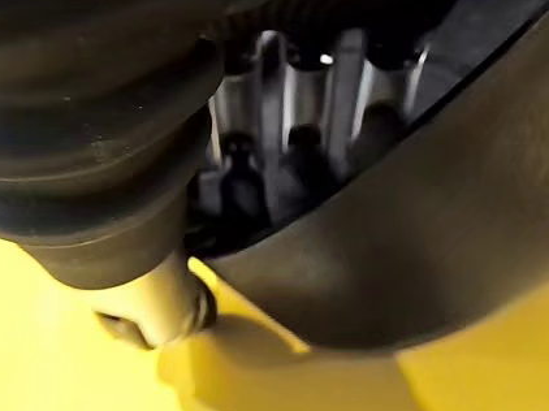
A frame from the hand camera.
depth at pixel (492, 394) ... 0.123 metres
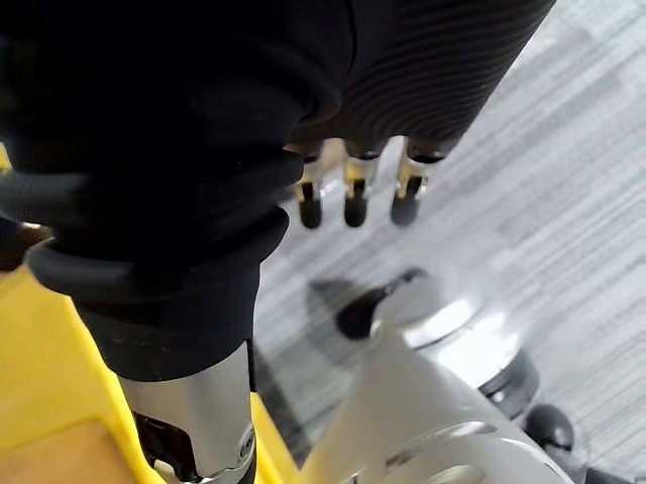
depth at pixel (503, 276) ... 0.531 metres
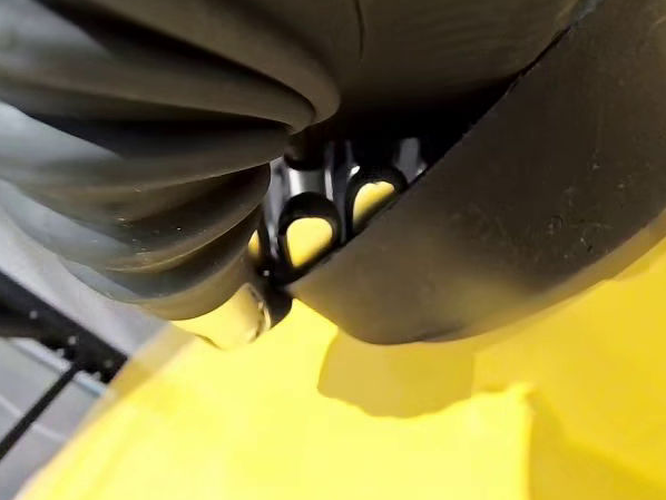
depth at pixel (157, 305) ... 0.067 metres
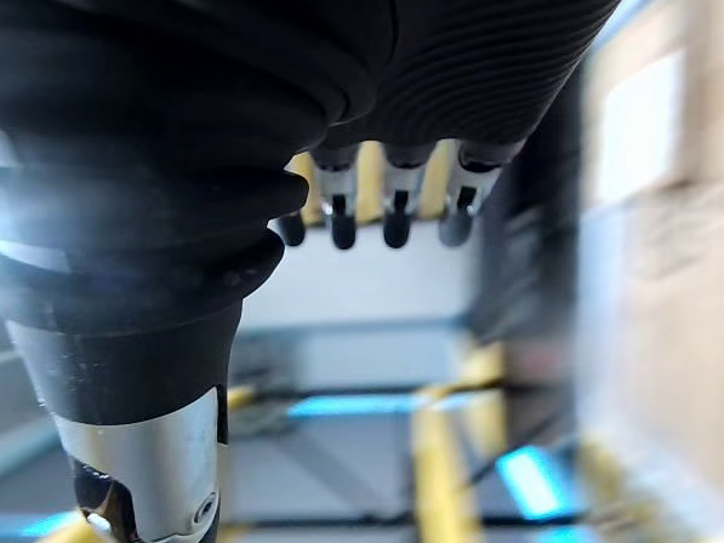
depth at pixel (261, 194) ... 0.061 metres
